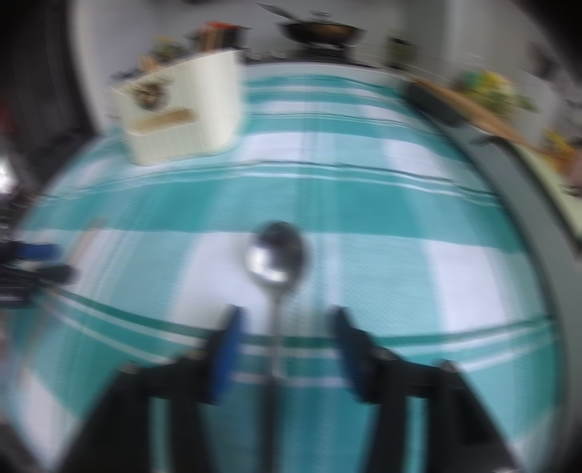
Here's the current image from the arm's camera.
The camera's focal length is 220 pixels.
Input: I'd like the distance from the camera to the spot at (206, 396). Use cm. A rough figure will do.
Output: 6 cm
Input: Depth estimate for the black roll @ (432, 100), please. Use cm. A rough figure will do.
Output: 29 cm
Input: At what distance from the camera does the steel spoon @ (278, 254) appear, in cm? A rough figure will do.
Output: 13 cm
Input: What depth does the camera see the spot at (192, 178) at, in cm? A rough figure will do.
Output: 21 cm
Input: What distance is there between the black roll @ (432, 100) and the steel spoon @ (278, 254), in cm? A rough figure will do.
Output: 44 cm
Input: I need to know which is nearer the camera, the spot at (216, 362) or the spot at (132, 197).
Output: the spot at (216, 362)
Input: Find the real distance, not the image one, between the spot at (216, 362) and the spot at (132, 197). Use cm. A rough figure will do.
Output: 22 cm
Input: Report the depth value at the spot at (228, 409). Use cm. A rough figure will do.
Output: 9 cm
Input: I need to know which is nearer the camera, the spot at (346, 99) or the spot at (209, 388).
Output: the spot at (209, 388)
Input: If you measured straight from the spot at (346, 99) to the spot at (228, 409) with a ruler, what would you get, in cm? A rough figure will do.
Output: 50 cm
